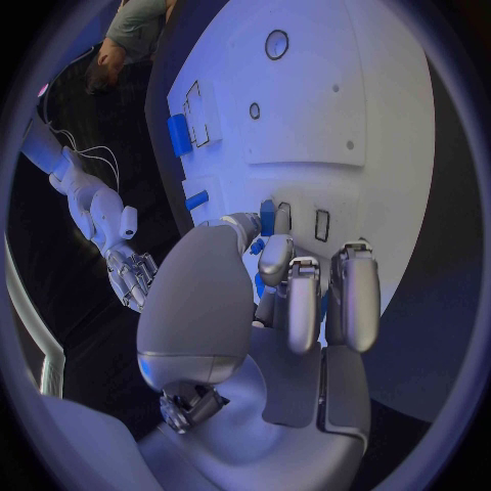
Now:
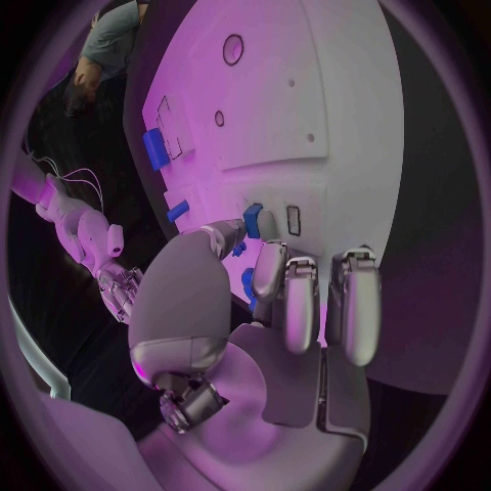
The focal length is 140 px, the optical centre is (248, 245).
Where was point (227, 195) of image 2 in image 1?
[253, 191]
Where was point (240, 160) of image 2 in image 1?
[273, 156]
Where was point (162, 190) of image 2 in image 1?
[180, 178]
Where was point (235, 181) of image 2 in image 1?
[263, 177]
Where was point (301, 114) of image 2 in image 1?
[342, 120]
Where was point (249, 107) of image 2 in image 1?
[288, 104]
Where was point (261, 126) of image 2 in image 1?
[299, 125]
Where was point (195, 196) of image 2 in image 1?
[216, 188]
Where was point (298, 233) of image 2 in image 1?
[324, 239]
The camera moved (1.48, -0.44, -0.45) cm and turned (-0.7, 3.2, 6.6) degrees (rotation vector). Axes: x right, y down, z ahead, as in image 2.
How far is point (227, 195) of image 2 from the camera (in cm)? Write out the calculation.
In image 1: (253, 191)
Lens distortion: too large to triangulate
Estimated depth ≈ 15.5 cm
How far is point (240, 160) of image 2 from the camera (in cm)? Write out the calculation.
In image 1: (273, 156)
Lens distortion: too large to triangulate
Estimated depth ≈ 11.6 cm
